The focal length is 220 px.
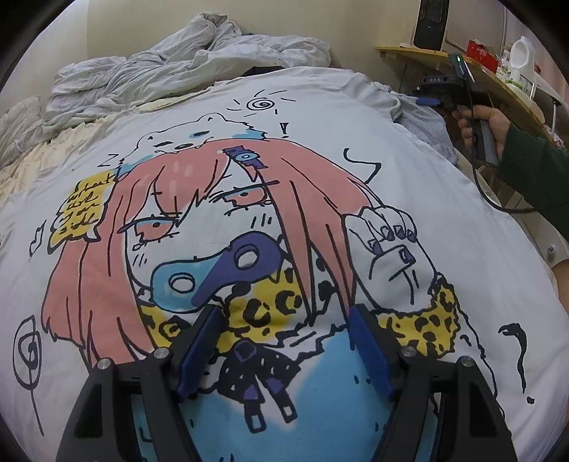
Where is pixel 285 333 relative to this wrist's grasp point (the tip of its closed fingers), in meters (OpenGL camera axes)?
(0.000, -0.005, 0.037)

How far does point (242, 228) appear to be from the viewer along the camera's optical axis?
0.13 m

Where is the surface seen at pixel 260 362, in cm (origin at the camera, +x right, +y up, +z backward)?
(-1.1, -5.1, -8.5)

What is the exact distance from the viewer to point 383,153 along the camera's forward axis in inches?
8.07

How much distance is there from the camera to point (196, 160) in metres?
0.18

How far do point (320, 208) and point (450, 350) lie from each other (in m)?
0.12

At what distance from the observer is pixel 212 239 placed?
124 mm

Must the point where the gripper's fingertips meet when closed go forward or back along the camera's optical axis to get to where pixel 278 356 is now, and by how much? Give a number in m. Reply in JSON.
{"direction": "back", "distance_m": 0.044}

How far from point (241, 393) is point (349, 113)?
330 millimetres

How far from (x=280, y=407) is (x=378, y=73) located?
1.28m

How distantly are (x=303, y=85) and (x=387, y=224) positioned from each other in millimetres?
312

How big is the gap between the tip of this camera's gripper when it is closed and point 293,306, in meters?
0.03

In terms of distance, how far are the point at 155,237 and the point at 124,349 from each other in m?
0.07

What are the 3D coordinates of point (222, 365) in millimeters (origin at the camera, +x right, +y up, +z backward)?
(-28, -53, -83)

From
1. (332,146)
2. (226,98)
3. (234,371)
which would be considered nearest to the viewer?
(234,371)

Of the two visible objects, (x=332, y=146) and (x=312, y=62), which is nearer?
(x=332, y=146)

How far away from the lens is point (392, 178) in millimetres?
178

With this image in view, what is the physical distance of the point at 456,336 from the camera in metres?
0.09

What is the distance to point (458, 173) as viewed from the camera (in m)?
0.19

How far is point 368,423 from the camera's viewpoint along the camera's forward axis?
2.57 inches

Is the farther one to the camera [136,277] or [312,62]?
[312,62]

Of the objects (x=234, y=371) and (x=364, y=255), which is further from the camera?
(x=364, y=255)

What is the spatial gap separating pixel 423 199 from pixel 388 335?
0.454 feet

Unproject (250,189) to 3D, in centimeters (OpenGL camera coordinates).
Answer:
(-2.6, 4.0, -15.6)

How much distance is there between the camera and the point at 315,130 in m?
0.23

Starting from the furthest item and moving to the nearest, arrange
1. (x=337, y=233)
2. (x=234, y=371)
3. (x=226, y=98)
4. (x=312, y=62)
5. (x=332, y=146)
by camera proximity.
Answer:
(x=312, y=62), (x=226, y=98), (x=332, y=146), (x=337, y=233), (x=234, y=371)

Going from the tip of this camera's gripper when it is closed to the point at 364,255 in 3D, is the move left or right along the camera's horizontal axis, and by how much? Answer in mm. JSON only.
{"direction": "right", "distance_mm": 47}
